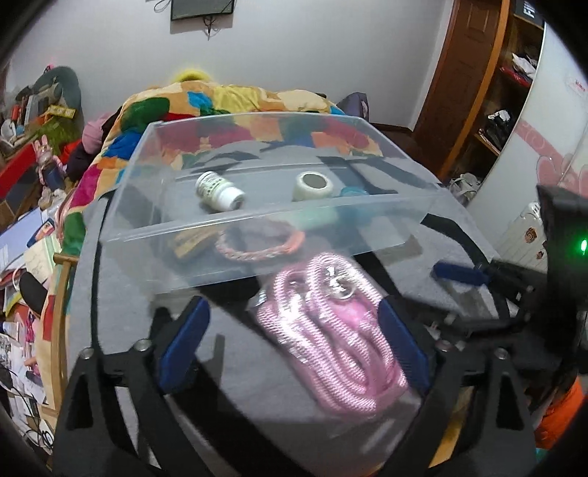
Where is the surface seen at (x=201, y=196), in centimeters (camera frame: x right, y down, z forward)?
(-8.7, -3.9, 19.9)

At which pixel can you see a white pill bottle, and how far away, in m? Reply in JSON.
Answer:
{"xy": [219, 191], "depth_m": 0.189}

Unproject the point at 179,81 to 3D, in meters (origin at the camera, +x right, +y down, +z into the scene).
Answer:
(-0.781, -1.068, 1.122)

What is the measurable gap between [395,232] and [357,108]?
5.525ft

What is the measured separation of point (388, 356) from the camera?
122mm

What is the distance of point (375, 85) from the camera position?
5.257ft

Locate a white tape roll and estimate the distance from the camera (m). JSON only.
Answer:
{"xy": [312, 185], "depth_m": 0.228}

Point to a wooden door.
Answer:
(467, 73)

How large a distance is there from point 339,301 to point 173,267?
4.35 inches

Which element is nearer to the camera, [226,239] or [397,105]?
[226,239]

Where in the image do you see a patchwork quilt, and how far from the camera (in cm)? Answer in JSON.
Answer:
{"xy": [235, 99], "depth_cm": 67.7}

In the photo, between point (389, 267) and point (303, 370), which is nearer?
point (303, 370)

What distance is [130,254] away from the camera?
104 millimetres

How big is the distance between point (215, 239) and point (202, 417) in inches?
4.53

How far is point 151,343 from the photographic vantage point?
68mm

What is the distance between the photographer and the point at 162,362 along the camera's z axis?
0.060 meters

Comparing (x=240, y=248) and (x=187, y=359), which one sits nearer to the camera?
(x=187, y=359)

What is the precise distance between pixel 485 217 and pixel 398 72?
4.998 ft

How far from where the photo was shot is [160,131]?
186 mm

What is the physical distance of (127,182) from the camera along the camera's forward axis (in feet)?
0.392

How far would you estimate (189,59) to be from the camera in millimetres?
1029
